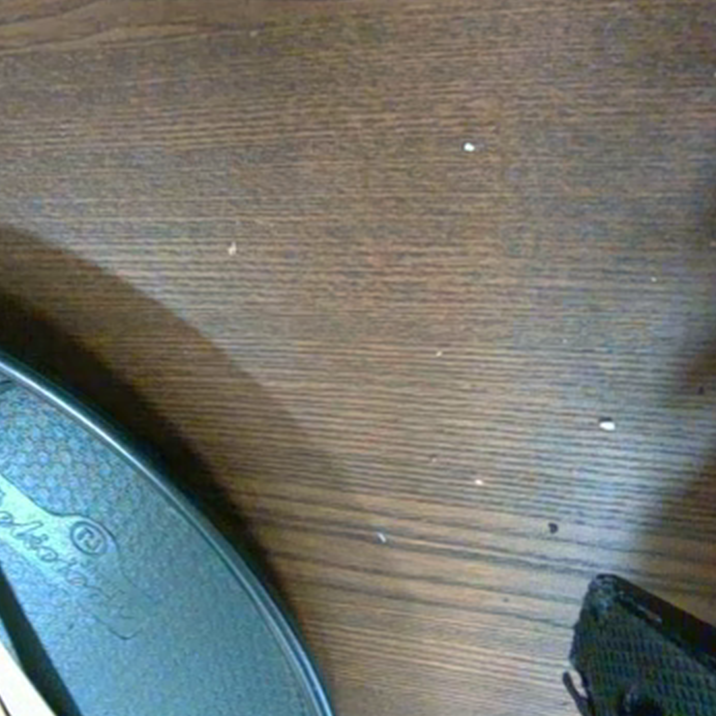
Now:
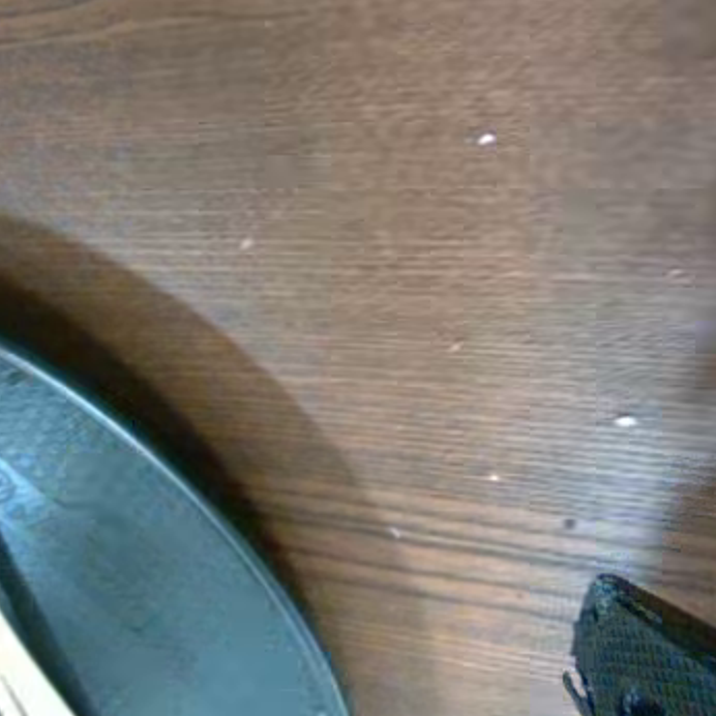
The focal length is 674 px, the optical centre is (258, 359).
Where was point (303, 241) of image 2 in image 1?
[288, 247]
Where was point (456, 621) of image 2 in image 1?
[443, 625]
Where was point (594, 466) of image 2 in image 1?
[576, 470]
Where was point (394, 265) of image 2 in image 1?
[378, 272]
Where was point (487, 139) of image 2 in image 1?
[468, 148]
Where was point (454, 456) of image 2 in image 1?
[438, 461]
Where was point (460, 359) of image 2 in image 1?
[444, 364]
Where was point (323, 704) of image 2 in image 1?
[311, 711]
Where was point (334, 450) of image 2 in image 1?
[320, 455]
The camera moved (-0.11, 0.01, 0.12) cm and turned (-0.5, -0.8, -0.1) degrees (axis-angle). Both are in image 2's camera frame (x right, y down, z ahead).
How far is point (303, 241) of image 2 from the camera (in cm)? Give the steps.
Match in image 1: (288, 247)
Lens distortion: small
With the camera's turn undone = (288, 247) rotated by (0.5, 0.8, 0.1) degrees = (298, 241)
Disparity in x = 298 - 303 = -5 px, too small to triangulate
Depth by eye: about 17.9 cm
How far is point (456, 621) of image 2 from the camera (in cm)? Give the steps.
Match in image 1: (443, 625)
Lens distortion: small
With the camera's turn undone = (443, 625) rotated by (0.5, 0.8, 0.1) degrees = (452, 620)
Disparity in x = 452 - 456 = -4 px, too small to triangulate
Depth by eye: about 20.8 cm
